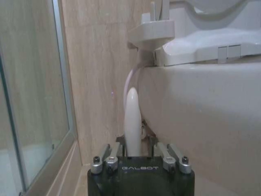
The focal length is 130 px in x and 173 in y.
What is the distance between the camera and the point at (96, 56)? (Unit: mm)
689 millimetres

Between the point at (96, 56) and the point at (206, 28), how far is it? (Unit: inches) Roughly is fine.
20 inches

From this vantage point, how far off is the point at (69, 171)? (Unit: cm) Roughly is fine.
60 centimetres

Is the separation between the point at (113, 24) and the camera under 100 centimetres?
yes

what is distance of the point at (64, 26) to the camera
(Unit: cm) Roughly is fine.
64 centimetres

